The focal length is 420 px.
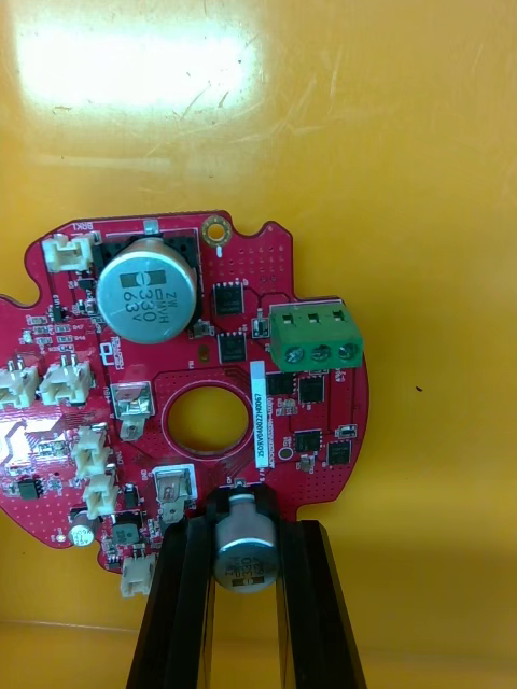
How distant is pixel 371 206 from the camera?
0.305 feet

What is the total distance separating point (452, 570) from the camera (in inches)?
4.89

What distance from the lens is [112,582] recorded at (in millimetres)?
128

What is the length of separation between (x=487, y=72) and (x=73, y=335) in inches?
4.04

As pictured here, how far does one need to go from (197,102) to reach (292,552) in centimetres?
9.7

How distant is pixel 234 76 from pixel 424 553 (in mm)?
134

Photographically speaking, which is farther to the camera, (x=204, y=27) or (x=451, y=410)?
(x=451, y=410)

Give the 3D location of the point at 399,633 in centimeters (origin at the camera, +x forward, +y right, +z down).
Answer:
(13.2, 4.8, 9.5)

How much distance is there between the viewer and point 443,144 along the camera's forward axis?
0.291 feet

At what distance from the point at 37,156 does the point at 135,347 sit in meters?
0.046

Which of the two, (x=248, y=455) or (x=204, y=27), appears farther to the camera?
(x=248, y=455)

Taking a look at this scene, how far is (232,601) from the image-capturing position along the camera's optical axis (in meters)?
0.127

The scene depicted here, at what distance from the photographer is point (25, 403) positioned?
3.77 inches

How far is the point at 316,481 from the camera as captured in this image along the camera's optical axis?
11.1 centimetres

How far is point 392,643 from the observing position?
0.438 ft

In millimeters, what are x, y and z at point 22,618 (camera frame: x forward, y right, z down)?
(134, -73, 91)

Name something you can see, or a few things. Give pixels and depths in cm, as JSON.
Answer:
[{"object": "round red circuit board", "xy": [194, 389], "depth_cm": 10.2}]
